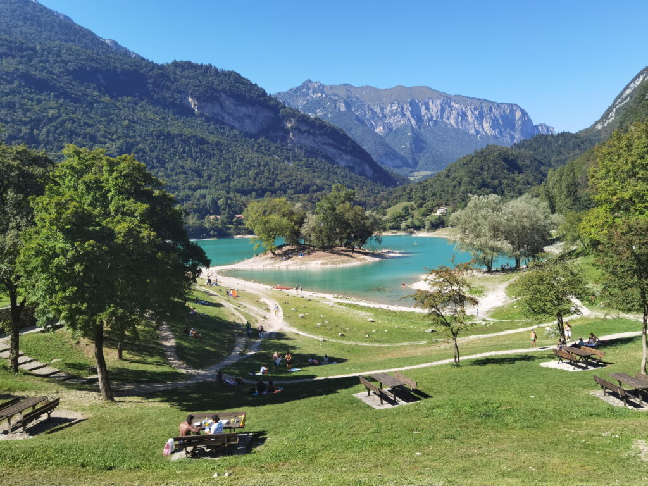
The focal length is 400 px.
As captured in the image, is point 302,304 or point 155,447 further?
point 302,304

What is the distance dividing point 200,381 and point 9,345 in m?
10.5

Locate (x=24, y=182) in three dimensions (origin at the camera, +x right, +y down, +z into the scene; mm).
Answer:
(-17246, -3486, 23000)

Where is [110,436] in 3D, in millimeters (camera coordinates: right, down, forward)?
(-7306, 6613, 13641)

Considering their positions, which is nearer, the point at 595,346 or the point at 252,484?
the point at 252,484

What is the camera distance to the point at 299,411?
53.1 ft

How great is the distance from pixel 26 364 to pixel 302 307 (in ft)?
123

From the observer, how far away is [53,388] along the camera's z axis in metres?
18.5

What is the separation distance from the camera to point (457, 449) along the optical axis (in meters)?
11.2

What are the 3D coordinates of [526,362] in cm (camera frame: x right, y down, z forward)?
(1079, 638, 2122)

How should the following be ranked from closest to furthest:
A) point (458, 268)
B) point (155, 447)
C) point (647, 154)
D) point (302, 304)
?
1. point (155, 447)
2. point (458, 268)
3. point (647, 154)
4. point (302, 304)

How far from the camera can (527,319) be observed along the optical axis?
39906 mm

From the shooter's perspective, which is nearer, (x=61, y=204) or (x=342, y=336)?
(x=61, y=204)

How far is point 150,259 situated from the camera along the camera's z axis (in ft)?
67.9

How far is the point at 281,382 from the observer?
78.9ft

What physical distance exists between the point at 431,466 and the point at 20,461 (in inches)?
444

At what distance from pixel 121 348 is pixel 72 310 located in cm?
1056

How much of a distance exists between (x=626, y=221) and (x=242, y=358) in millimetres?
26988

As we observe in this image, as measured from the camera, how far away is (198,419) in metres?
15.3

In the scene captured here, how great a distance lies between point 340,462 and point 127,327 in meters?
12.9

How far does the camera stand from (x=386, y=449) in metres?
11.4

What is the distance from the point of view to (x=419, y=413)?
14.5 meters

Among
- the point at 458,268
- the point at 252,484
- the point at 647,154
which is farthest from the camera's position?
the point at 647,154
